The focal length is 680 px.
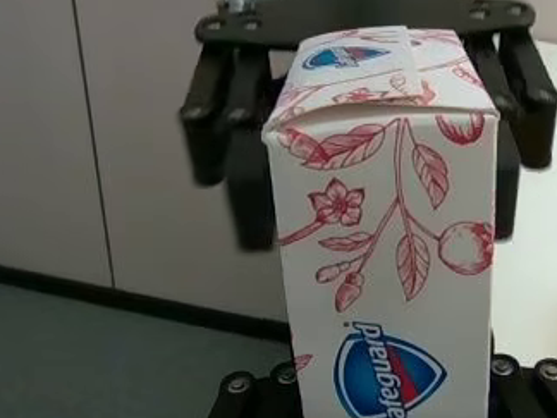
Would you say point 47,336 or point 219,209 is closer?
point 219,209

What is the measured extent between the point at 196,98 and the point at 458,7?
0.08 meters

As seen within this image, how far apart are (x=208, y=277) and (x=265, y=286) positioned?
99 mm

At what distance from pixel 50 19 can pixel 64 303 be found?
55.4 centimetres

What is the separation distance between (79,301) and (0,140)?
13.40 inches

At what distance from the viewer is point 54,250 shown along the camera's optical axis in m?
1.22

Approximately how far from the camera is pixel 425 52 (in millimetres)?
129

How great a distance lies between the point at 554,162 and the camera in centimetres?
58.0

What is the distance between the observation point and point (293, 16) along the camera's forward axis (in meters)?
0.21

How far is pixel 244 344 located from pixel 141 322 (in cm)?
19.5

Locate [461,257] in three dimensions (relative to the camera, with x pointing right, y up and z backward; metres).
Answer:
(0.032, -0.008, -0.114)

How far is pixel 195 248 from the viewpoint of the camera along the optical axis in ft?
3.70

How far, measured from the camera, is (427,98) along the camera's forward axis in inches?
4.21

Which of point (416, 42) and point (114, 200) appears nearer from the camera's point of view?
point (416, 42)

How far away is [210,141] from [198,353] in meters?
1.03

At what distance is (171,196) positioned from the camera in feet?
3.52

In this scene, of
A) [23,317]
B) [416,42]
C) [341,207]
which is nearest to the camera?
[341,207]

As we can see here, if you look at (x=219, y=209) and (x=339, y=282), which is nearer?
(x=339, y=282)

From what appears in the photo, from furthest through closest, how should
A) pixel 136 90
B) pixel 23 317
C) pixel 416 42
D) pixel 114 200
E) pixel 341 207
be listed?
1. pixel 23 317
2. pixel 114 200
3. pixel 136 90
4. pixel 416 42
5. pixel 341 207

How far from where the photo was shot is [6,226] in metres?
1.22

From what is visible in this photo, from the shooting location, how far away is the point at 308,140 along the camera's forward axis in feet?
0.35

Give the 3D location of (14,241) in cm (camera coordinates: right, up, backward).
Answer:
(-45.0, -5.8, -123.8)

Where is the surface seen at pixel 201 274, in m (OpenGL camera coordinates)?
(-0.125, -0.111, -1.162)
